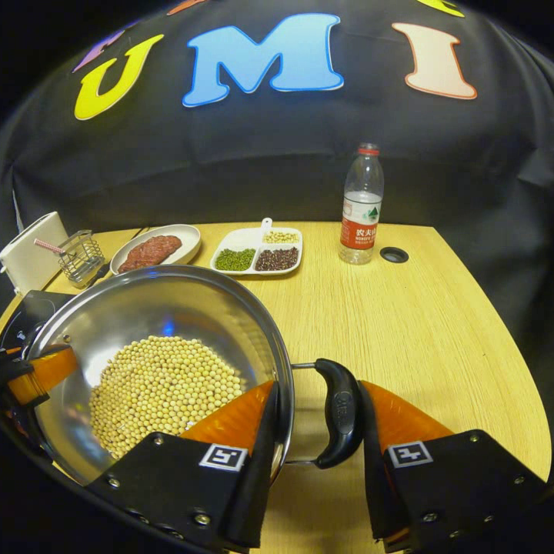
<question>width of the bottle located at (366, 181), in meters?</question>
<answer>~0.057 meters</answer>
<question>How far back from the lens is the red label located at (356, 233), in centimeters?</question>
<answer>~38.3 centimeters</answer>
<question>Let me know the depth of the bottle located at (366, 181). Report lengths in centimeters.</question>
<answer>~33.3 centimeters</answer>
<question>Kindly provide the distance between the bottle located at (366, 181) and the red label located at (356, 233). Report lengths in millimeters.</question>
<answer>~95 millimeters</answer>
